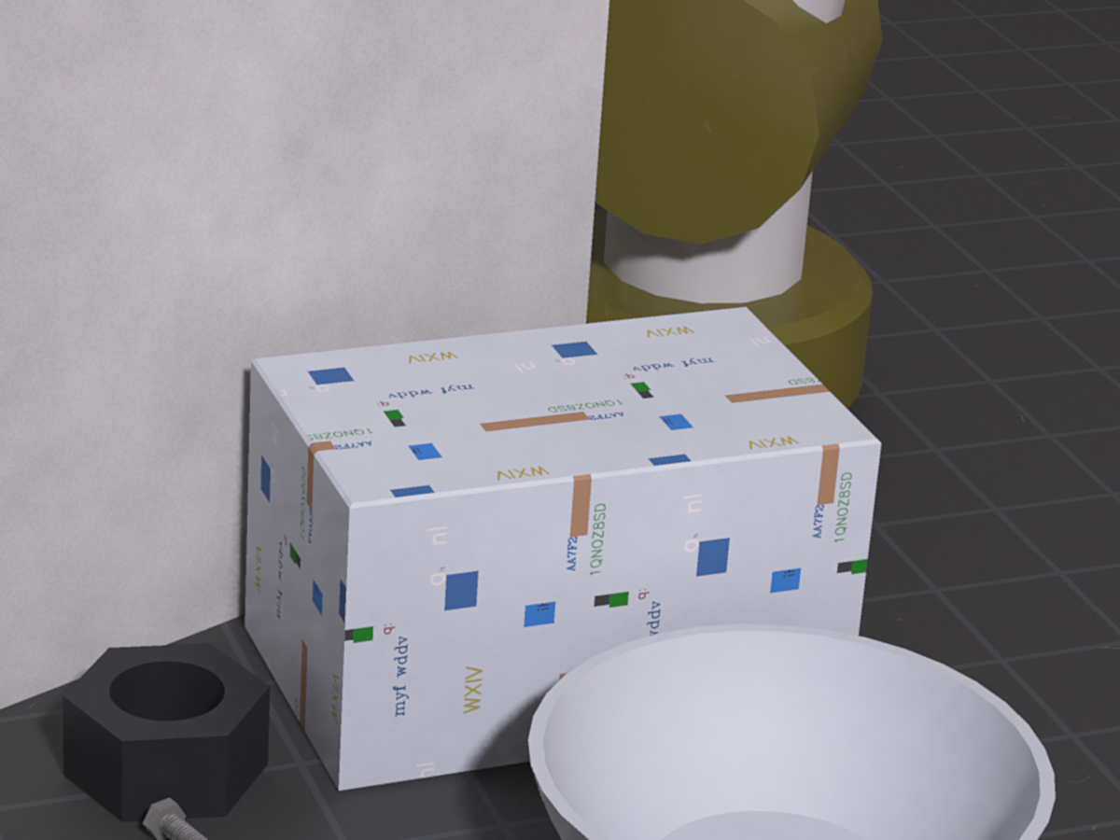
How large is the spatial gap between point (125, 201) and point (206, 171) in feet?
0.072

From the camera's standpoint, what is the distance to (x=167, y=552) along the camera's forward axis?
0.753 meters

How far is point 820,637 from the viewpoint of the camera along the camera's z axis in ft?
2.347

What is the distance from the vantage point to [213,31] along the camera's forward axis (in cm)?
70.5

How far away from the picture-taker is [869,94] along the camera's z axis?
3.670 feet

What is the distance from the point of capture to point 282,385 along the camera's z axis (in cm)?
73.0

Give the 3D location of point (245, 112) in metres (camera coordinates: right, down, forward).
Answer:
(-0.069, -0.067, 0.720)

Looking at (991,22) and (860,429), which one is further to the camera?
(991,22)

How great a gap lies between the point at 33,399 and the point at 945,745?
0.686 ft

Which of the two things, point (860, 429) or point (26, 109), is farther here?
point (860, 429)

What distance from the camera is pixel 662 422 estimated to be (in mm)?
725

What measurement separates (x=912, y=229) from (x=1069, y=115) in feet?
0.409

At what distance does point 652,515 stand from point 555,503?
0.024m

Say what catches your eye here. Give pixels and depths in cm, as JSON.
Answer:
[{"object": "nut", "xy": [166, 730], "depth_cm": 69.3}]

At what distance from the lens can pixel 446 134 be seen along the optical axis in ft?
2.517

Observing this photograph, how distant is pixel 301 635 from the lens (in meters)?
0.726

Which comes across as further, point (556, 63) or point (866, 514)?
point (556, 63)

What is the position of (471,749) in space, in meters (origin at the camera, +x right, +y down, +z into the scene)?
(-0.019, 0.072, 0.720)
